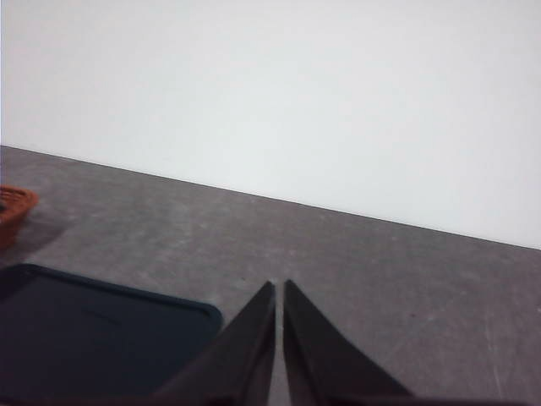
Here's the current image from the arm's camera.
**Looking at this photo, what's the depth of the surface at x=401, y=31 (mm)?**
607 millimeters.

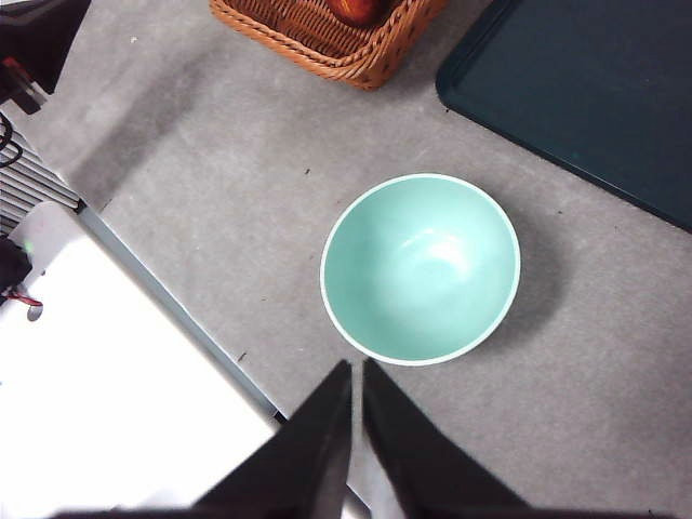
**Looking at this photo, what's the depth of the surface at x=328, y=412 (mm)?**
93 millimeters.

